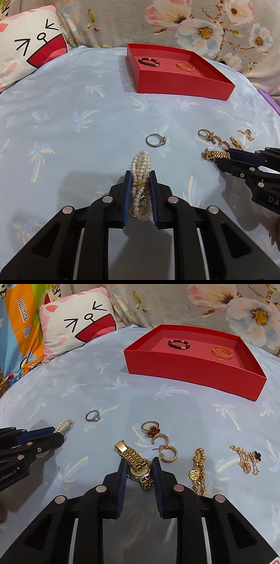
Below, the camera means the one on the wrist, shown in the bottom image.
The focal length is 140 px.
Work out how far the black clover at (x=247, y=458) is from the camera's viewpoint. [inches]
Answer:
approx. 4.4 inches
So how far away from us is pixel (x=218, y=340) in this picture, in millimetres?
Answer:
approx. 295 millimetres
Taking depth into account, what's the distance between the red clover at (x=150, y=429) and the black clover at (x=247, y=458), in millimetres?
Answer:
approx. 118 millimetres
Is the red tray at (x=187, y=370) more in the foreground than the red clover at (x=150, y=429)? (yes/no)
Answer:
no
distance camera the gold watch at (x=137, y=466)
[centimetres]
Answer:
approx. 11.9 centimetres
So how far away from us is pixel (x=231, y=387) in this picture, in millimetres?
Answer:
approx. 175 millimetres
